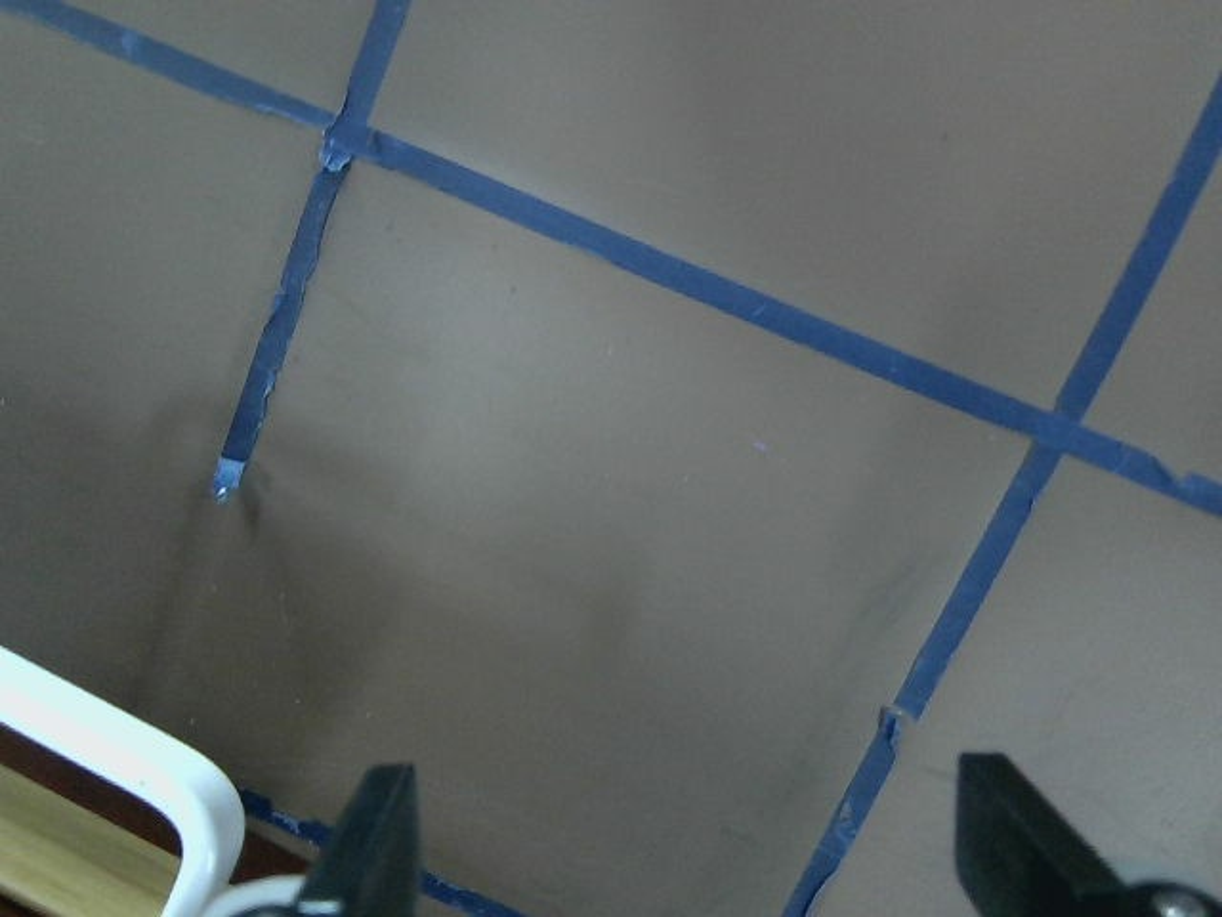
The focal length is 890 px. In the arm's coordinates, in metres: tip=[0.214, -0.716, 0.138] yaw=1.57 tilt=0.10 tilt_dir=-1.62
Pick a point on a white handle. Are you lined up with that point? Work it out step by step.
White handle: at (69, 721)
Spot straight below the gripper: (693, 588)
Offset right in the picture ≈ -0.122 m
Offset up in the picture ≈ 0.006 m (measured parallel to the ground, though from here the point appears below the landing spot)
Picture right, in the arm's axes = (cos(yaw), sin(yaw)) = (cos(1.57), sin(1.57)) = (0.001, 1.000)
Picture up, in the arm's axes = (-sin(yaw), cos(yaw)) = (-1.000, 0.001)
Move = offset right × picture right + offset up × picture up = -0.122 × (0.001, 1.000) + 0.006 × (-1.000, 0.001) = (-0.006, -0.122) m
New position = tip + move = (0.214, -0.716) + (-0.006, -0.122) = (0.208, -0.838) m
Length of the move = √((-0.006)² + (-0.122)²) = 0.122 m
Lined up (within 0.02 m)? 0.122 ≥ 0.02, so no
